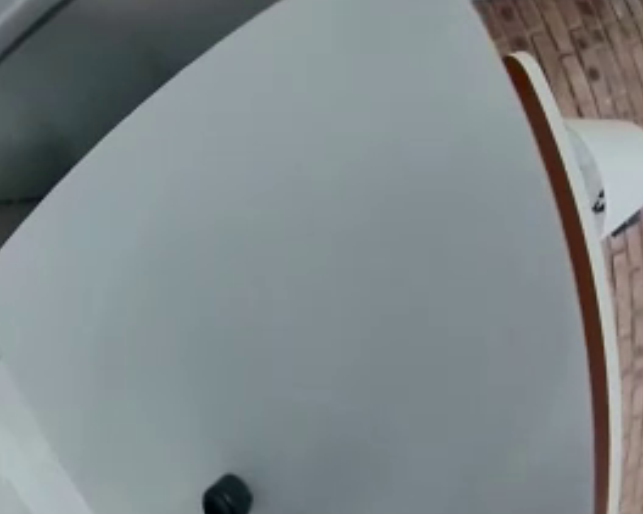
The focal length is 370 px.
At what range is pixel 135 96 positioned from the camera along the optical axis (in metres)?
0.577

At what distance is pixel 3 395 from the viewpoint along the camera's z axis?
344 millimetres

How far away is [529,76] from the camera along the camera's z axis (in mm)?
268

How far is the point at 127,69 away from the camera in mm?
486

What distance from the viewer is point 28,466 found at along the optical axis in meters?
0.347

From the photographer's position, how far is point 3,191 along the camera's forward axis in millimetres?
568
